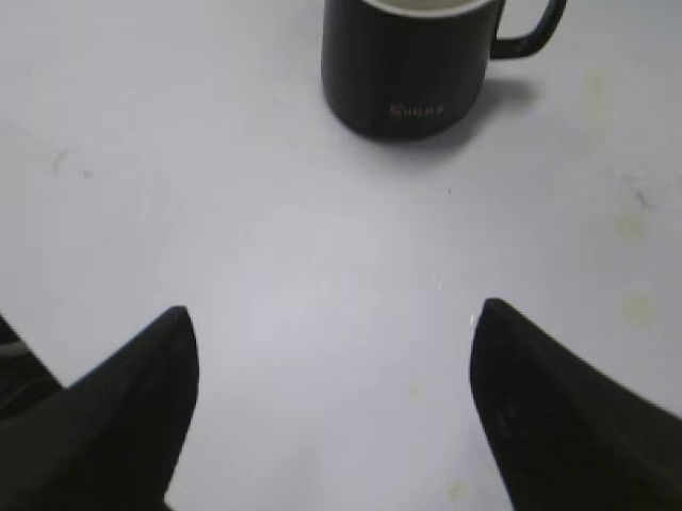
tool-frame planar TCP move to the black mug (m)	0.033 right and 0.048 up
sideways and up-down end effector shift to the handle (m)	0.101 right and 0.049 up
distance camera to the handle (m)	0.278
the black mug distance from viewpoint (m)	0.234
